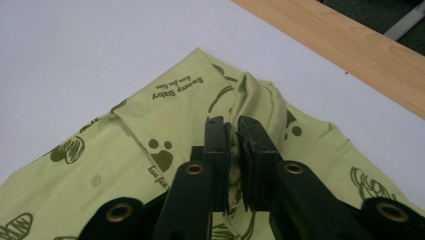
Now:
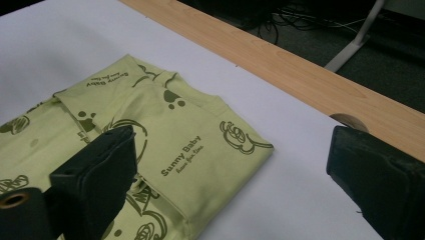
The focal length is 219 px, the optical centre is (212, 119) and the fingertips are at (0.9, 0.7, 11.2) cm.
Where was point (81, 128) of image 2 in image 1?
[153, 162]
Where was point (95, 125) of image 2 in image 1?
[172, 161]
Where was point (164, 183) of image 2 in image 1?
out of view
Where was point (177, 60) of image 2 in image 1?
[264, 60]
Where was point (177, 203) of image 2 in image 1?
out of view
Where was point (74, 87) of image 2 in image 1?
[136, 99]
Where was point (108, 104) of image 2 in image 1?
[185, 128]
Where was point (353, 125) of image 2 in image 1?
out of view
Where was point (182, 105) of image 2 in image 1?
[298, 134]
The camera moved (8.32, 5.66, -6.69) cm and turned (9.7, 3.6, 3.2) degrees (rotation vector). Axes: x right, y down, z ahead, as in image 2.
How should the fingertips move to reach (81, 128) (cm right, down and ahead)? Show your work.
Match in image 1: (153, 162)
Lens distortion: small
Without the rotation = (153, 162) rotated by (-9.7, -3.6, -3.2) degrees = (138, 207)
Parallax in y = 207 - 128 = 79 px
Pixels from centre = 207 - 119 = 88 px
Depth = (focal length · move down - pixels from centre · move ahead) / parallax = (219 · 5.66 - 88 · (-6.69)) / 79 = (1239.54 - (-588.72)) / 79 = 1828.26 / 79 = 23.1 cm
Right of the camera = (x - centre x) · depth / focal length = (81 - 212) · 23.1 / 219 = -13.8 cm
Down from the camera = (y - centre y) · depth / focal length = (128 - 119) · 23.1 / 219 = 0.9 cm
Offset = (right, down, depth) - fingertips = (-13.8, 0.9, 23.1) - (0.9, 0.7, 11.2) = (-14.7, 0.2, 11.9) cm
Is that point where the fingertips would close? no
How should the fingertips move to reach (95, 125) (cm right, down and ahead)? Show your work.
Match in image 1: (172, 161)
Lens distortion: small
Without the rotation = (172, 161) rotated by (-9.7, -3.6, -3.2) degrees = (159, 205)
Parallax in y = 205 - 125 = 80 px
Pixels from centre = 205 - 119 = 86 px
Depth = (focal length · move down - pixels from centre · move ahead) / parallax = (219 · 5.66 - 86 · (-6.69)) / 80 = (1239.54 - (-575.34)) / 80 = 1814.88 / 80 = 22.7 cm
Right of the camera = (x - centre x) · depth / focal length = (95 - 212) · 22.7 / 219 = -12.1 cm
Down from the camera = (y - centre y) · depth / focal length = (125 - 119) · 22.7 / 219 = 0.6 cm
Offset = (right, down, depth) - fingertips = (-12.1, 0.6, 22.7) - (0.9, 0.7, 11.2) = (-13.0, -0.1, 11.5) cm
Is that point where the fingertips would close? no
